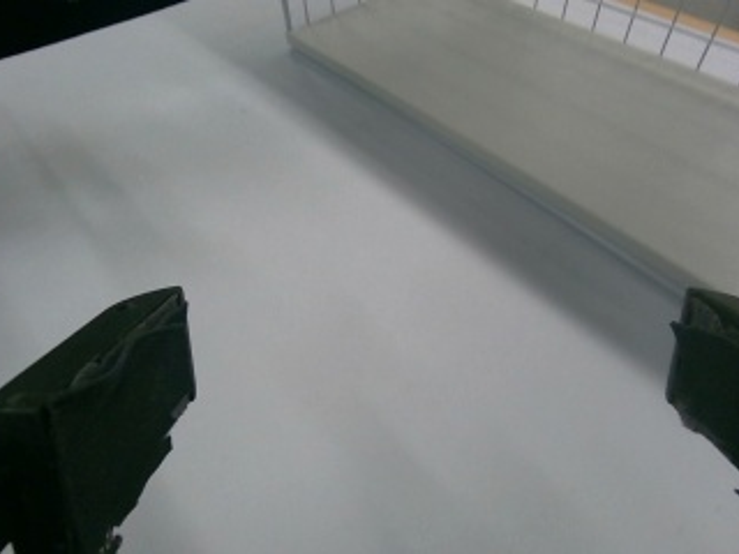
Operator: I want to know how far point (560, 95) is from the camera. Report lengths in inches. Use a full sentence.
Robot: The camera is separated from point (560, 95) by 11.6 inches.
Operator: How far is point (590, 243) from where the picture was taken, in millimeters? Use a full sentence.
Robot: The range from the camera to point (590, 243) is 237 millimeters.
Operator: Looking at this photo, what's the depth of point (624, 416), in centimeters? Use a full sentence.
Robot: From where the picture was taken, point (624, 416) is about 18.5 centimeters away.
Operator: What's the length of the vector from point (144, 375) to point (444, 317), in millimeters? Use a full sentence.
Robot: Point (444, 317) lies at a distance from point (144, 375) of about 159 millimeters.
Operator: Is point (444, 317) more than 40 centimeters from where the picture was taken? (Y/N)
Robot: N
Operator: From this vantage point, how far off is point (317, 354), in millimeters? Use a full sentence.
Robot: Point (317, 354) lies at roughly 213 millimeters from the camera.
